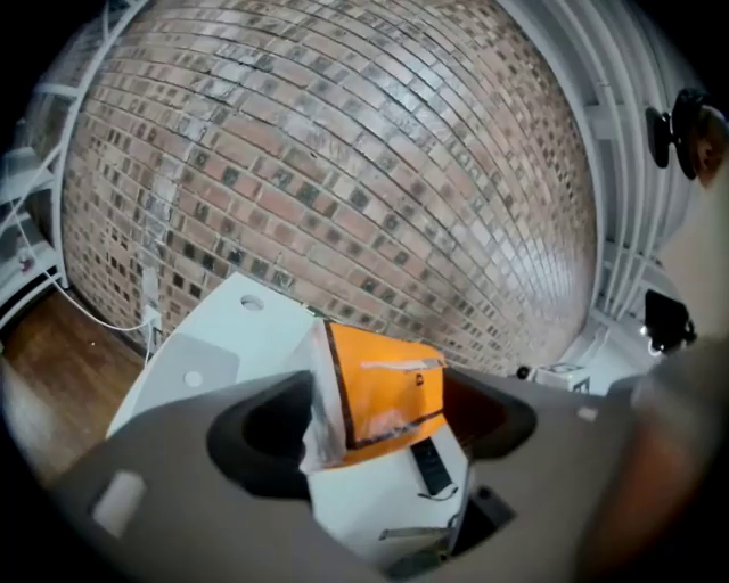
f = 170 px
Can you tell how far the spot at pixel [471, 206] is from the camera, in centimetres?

46.6 centimetres

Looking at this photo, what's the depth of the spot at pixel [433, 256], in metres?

0.523 metres

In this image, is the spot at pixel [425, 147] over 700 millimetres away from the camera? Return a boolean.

false

